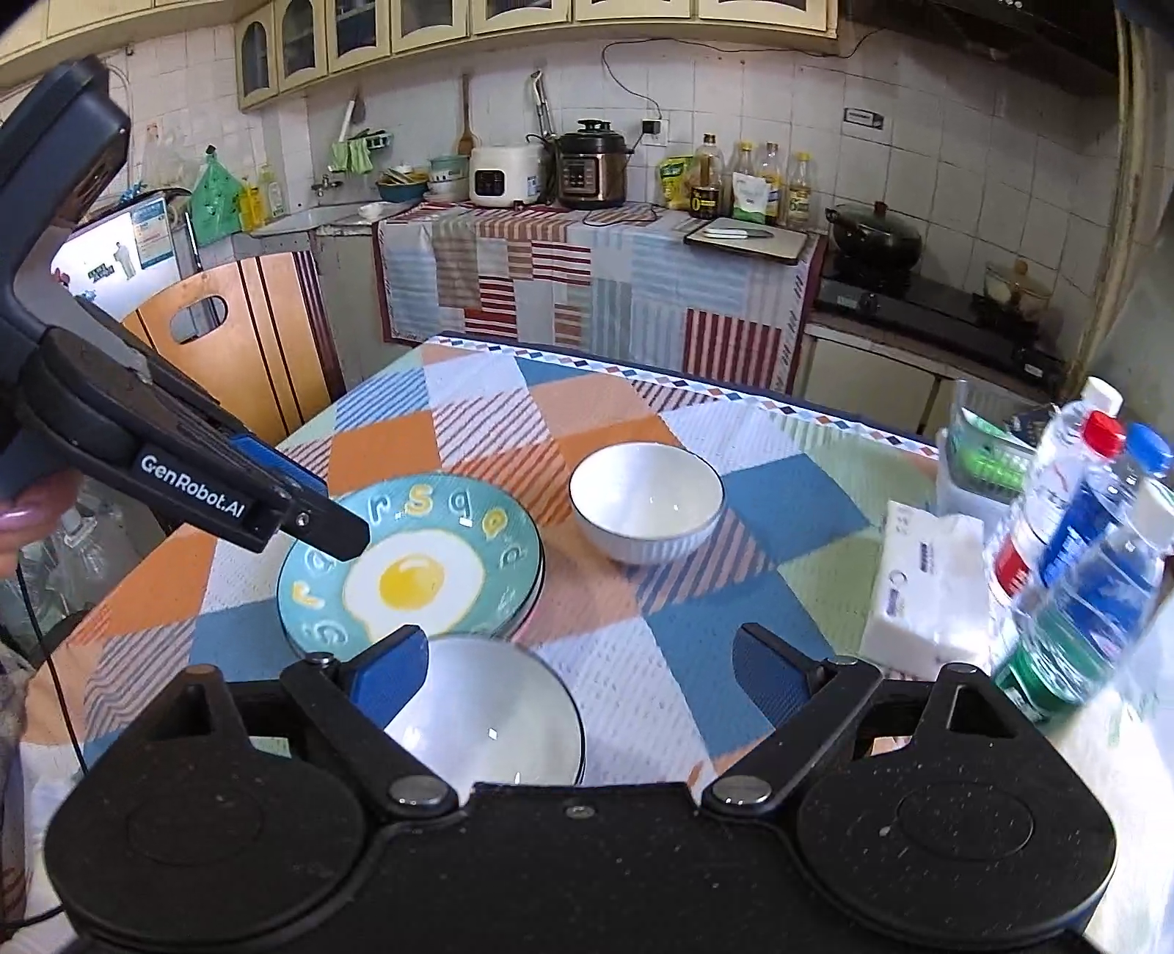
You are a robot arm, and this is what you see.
How far into the scene is the white bowl at (646,501), counting from the camera? Round it. Spell it out.
=> Forty-six centimetres.
How far into the scene is the plate at (454,555), counting from the camera? Round it. Spell it out.
=> Forty-two centimetres.
How far into the scene is the white tissue pack, counting from the camera? Round it. Spell it out.
=> Thirty-two centimetres.
Is the white bowl at (646,501) more than 6 centimetres in width?
=> Yes.
